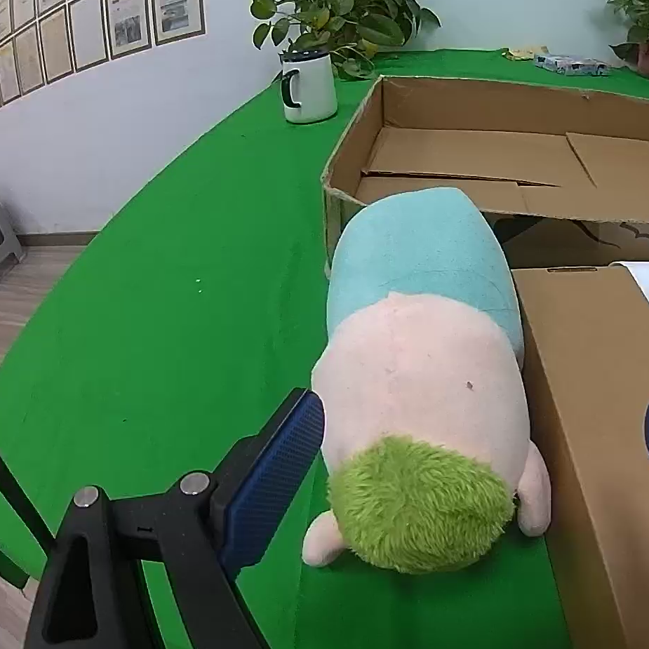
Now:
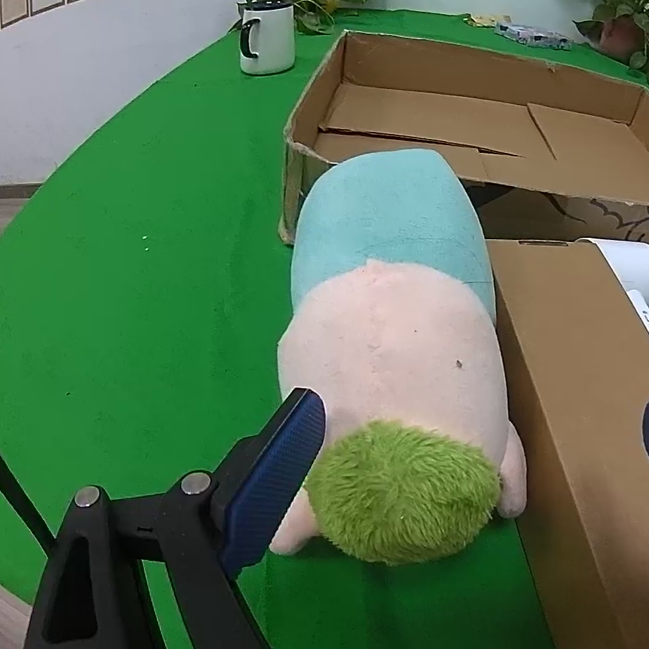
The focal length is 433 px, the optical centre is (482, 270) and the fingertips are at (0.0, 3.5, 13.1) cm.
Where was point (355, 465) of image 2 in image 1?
[369, 476]
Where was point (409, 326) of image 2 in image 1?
[423, 351]
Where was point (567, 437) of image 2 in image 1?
[587, 454]
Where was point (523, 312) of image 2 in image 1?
[549, 338]
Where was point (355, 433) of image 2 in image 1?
[370, 448]
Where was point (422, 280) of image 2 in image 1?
[438, 310]
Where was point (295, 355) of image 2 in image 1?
[324, 381]
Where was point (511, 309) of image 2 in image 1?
[536, 336]
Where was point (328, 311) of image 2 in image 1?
[352, 341]
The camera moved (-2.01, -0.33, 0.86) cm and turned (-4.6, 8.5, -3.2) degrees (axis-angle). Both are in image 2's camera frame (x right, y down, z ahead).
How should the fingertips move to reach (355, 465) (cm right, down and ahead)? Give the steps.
Match in image 1: (369, 476)
Lens distortion: significant, but it mostly cancels in the depth
Corrected for the turn = (369, 476) rotated by (4.6, -8.5, 3.2) degrees = (292, 436)
Disparity in x = 292 - 355 = -63 px
Pixels from centre = 292 - 482 = -190 px
Depth = (focal length · move right - pixels from centre · move ahead) / disparity = (433 · (-2.01) - (-190) · 0.86) / (-63) = (-870.33 - (-163.4)) / (-63) = -706.93 / (-63) = 11.2 cm
Right of the camera ≈ -3.7 cm
Down from the camera ≈ 5.6 cm
Offset = (right, down, depth) - fingertips = (-3.7, 5.6, 11.2) - (0.0, 3.5, 13.1) = (-3.7, 2.1, -1.9) cm
Between the fingers? maybe
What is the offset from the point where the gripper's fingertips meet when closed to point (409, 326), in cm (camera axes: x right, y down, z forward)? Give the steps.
Match in image 1: (423, 351)
Lens distortion: small
Corrected for the turn = (423, 351) rotated by (4.6, -8.5, 3.2) degrees = (353, 312)
Disparity in x = 353 - 409 = -56 px
Pixels from centre = 353 - 482 = -129 px
Depth = (focal length · move right - pixels from centre · move ahead) / disparity = (433 · (-2.01) - (-129) · 0.86) / (-56) = (-870.33 - (-110.94)) / (-56) = -759.39 / (-56) = 13.6 cm
Right of the camera = (x - centre x) · depth / focal length = (409 - 482) · 13.6 / 433 = -2.3 cm
Down from the camera = (y - centre y) · depth / focal length = (326 - 270) · 13.6 / 433 = 1.8 cm
Offset = (right, down, depth) - fingertips = (-2.3, 1.8, 13.6) - (0.0, 3.5, 13.1) = (-2.3, -1.7, 0.5) cm
Between the fingers? maybe
